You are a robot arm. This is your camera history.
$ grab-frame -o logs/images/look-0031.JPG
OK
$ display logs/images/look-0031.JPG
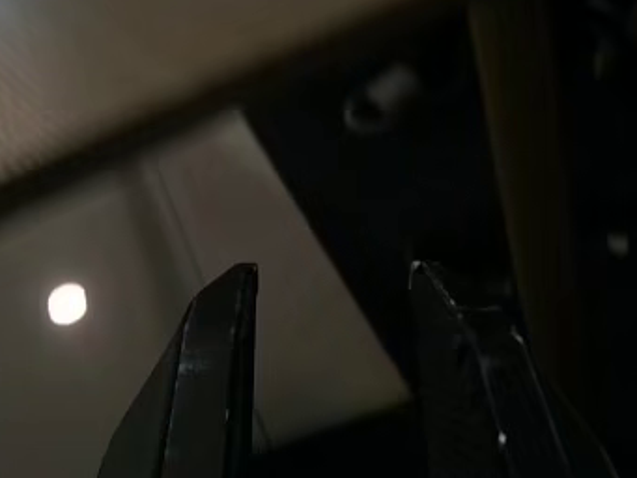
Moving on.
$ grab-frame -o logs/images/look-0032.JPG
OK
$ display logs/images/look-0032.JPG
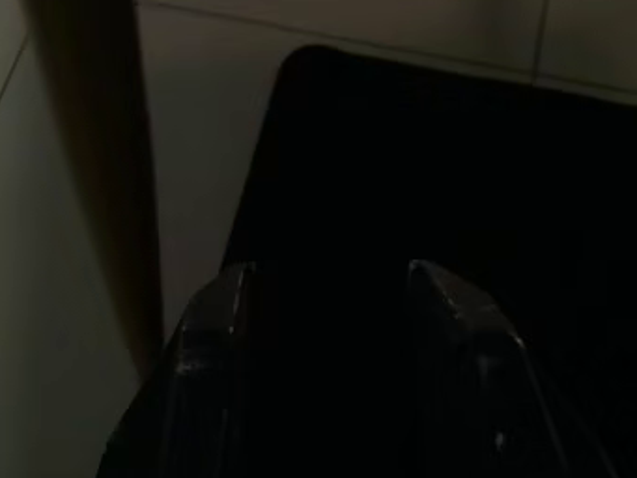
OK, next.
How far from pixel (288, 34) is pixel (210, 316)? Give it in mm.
817 mm

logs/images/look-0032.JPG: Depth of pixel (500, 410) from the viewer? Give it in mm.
77 mm

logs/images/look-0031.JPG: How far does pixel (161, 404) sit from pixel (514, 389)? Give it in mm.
36 mm

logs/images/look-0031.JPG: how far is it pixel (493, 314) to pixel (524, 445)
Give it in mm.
19 mm

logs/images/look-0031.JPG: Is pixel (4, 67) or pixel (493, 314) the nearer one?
Pixel (493, 314)

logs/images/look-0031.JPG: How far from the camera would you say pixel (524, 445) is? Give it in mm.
74 mm

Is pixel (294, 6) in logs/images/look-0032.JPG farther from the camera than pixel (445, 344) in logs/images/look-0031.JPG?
Yes

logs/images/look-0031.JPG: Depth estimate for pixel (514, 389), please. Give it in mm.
79 mm

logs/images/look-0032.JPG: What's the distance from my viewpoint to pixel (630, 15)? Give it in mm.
854 mm

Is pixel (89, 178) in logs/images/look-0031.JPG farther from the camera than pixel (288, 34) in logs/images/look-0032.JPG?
No

